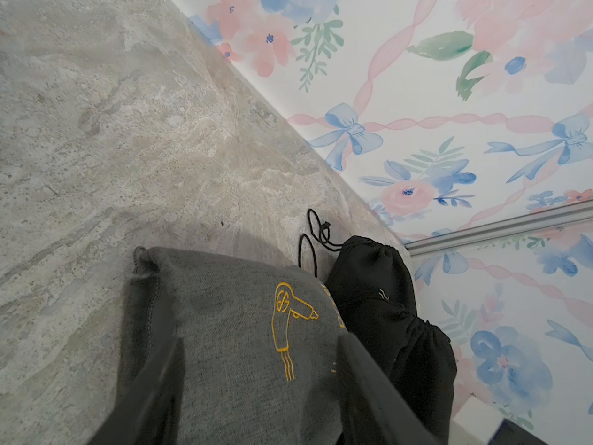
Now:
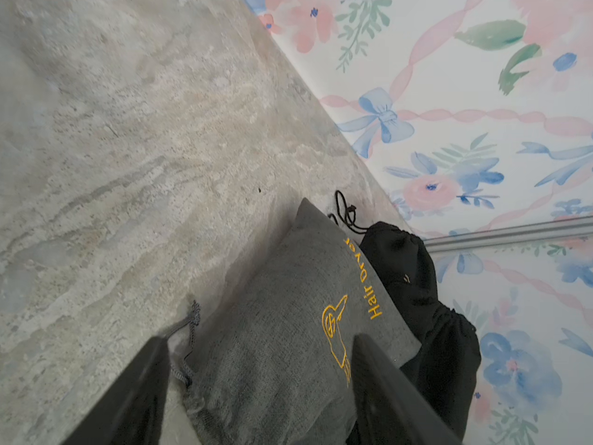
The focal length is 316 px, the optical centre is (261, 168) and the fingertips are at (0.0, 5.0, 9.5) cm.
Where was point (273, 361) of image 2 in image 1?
[228, 407]
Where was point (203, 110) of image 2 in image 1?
[155, 152]
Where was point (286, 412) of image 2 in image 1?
out of view
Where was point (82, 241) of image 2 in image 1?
[21, 311]
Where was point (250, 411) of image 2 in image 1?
out of view
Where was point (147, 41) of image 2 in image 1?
[90, 92]
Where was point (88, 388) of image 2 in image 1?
out of view
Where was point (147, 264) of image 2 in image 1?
[96, 322]
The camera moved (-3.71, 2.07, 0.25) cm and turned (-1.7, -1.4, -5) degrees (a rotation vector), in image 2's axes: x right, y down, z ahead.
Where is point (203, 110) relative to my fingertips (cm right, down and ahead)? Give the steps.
Same point in image 1: (155, 152)
Lens distortion: small
With the camera's turn undone = (155, 152) rotated by (1.7, 1.4, 5) degrees = (165, 134)
Shift in x = 165 − 203 = -38 px
Pixels from centre = 165 − 261 = -96 px
Depth = (focal length × move right − pixels from centre × move ahead) ÷ shift = (316 × (-3.71) − (-96) × 0.25) ÷ (-38) = (-1172.36 − (-24)) ÷ (-38) = -1148.36 ÷ (-38) = 30.2 cm
Right of the camera ≈ -5.6 cm
Down from the camera ≈ -5.2 cm
Offset = (right, down, depth) − fingertips = (-5.6, -5.2, 30.2) − (0.0, 5.0, 9.5) = (-5.6, -10.2, 20.7) cm
If I closed now, would that point be between the fingertips? no
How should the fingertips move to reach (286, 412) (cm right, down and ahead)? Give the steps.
Same point in image 1: out of view, so can't triangulate
Depth by eye ≈ 21.3 cm
Right of the camera ≈ 1.7 cm
Down from the camera ≈ 15.4 cm
Offset = (right, down, depth) − fingertips = (1.7, 15.4, 21.3) − (0.0, 5.0, 9.5) = (1.7, 10.4, 11.8) cm
If I closed now, would that point be between the fingertips? no
